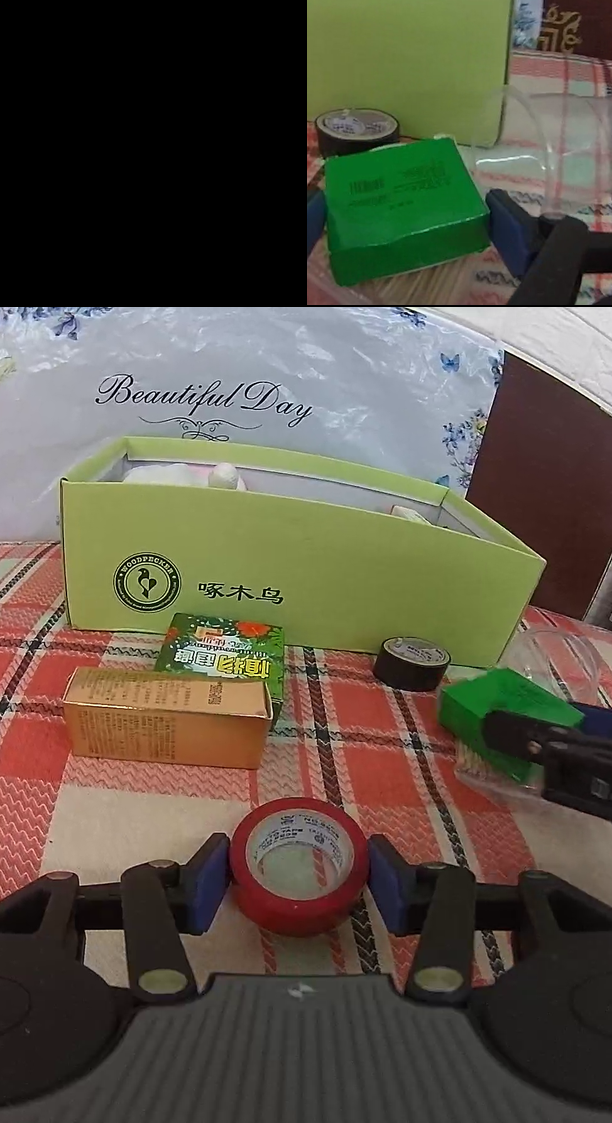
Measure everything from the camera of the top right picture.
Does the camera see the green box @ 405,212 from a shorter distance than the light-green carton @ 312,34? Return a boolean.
true
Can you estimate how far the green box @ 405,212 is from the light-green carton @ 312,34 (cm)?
12.4 cm
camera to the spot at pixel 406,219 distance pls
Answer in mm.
129 mm
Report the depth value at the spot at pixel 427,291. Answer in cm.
15.9 cm
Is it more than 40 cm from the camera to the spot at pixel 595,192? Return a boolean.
false
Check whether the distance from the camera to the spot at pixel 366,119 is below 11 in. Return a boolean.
true
